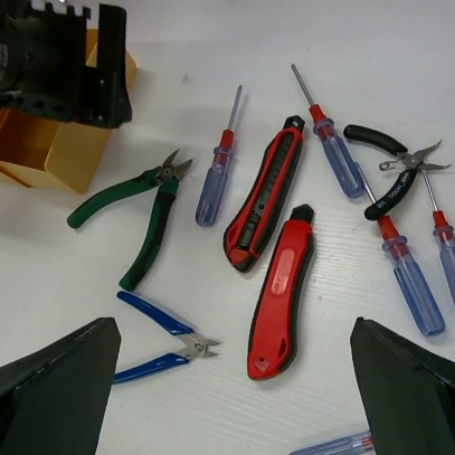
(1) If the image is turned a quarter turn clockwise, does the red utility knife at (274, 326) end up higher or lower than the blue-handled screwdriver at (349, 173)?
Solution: higher
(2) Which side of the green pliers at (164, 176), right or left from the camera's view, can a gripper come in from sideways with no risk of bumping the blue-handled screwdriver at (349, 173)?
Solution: left
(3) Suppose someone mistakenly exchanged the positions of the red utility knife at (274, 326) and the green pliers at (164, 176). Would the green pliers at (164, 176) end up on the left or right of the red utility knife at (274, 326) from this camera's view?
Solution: right
